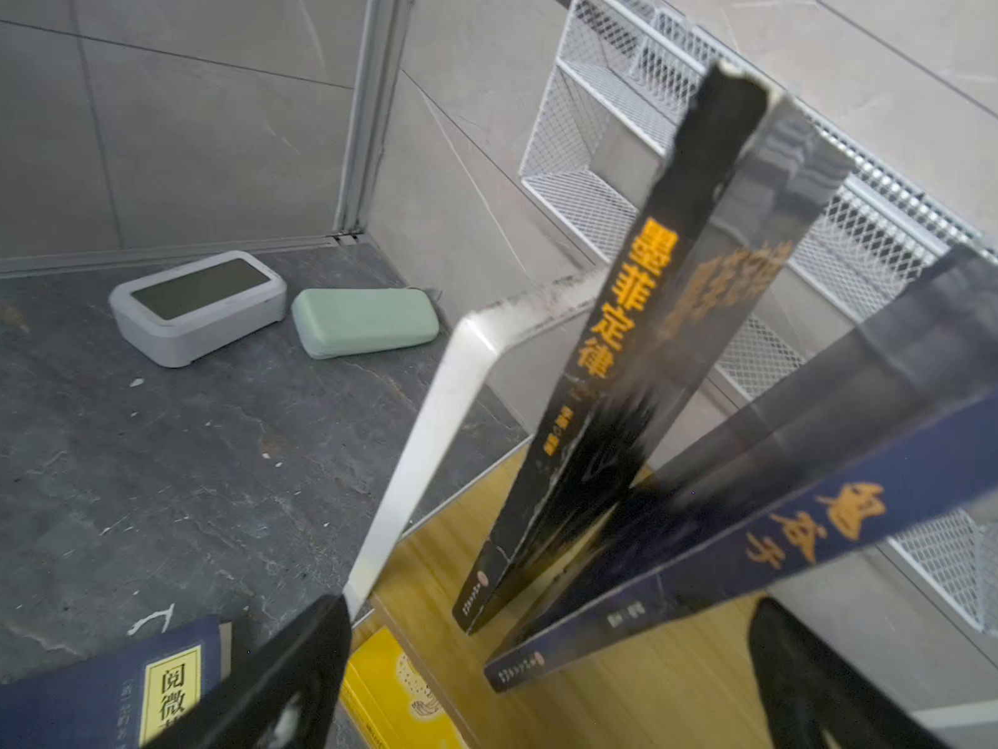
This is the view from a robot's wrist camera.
**Question:** In image pixel coordinates, with x growing rightward, does the navy book near (103, 703) have a smaller x value than the yellow book near (398, 716)?
[A] no [B] yes
**Answer:** B

**Question:** Reading the scene left to right like a line of text, which comes first, the navy book near (103, 703) or the yellow book near (398, 716)?
[A] the yellow book [B] the navy book
**Answer:** B

